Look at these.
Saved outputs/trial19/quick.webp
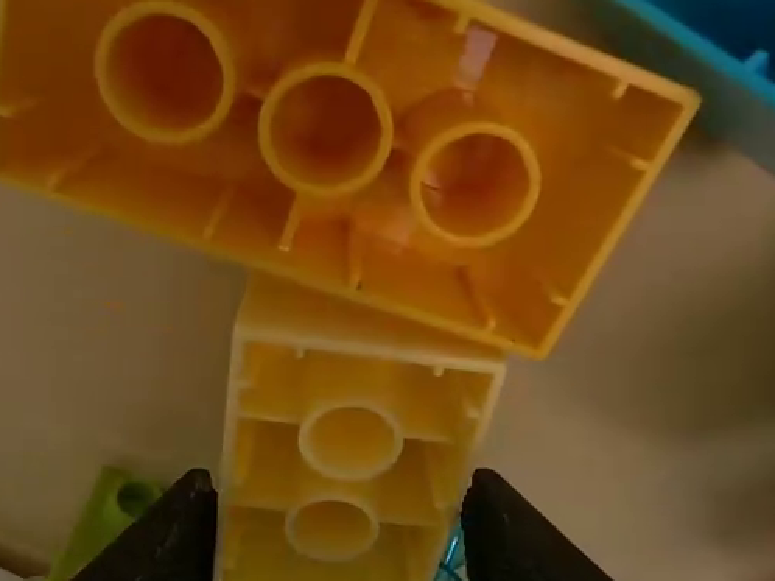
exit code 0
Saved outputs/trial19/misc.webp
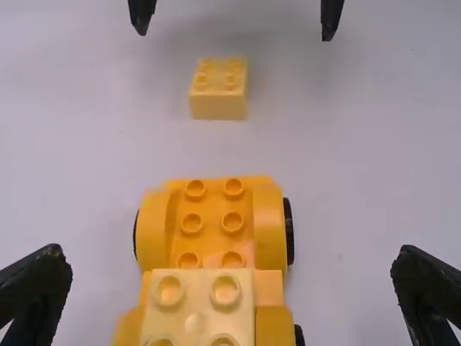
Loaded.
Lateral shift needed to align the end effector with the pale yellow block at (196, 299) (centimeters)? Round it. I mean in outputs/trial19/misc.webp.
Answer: 1 centimetre to the left.
